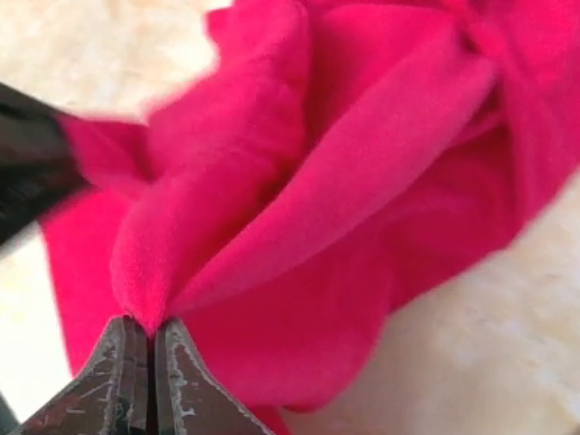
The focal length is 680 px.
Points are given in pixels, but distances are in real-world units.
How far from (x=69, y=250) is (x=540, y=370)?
285mm

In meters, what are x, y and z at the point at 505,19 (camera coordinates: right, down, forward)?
(0.101, -0.095, 0.348)

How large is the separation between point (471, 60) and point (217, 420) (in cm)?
28.0

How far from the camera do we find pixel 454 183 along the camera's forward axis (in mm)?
347

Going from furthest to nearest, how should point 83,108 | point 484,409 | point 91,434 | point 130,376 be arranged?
point 83,108
point 484,409
point 130,376
point 91,434

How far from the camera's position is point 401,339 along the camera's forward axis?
38.0 cm

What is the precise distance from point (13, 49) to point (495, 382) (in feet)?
1.32

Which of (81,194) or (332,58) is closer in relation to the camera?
(81,194)

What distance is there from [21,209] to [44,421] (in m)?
0.19

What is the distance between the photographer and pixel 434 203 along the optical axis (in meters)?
0.34

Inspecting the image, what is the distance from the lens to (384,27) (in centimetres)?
34.7

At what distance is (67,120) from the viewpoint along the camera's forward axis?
10.03 inches

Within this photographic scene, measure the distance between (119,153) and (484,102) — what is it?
0.17m

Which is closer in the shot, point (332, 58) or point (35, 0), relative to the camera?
point (332, 58)

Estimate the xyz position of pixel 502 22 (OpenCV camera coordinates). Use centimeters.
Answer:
(9.9, -9.3, 34.7)

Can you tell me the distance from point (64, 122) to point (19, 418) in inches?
10.81

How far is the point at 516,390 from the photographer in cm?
36.0

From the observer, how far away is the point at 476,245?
0.36 m

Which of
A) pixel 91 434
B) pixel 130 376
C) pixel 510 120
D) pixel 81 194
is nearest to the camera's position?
pixel 91 434

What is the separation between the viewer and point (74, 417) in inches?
3.30

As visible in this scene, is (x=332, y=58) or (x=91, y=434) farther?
(x=332, y=58)

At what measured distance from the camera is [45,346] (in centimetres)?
44.2

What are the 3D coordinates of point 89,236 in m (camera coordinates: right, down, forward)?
(-0.131, 0.012, 0.428)
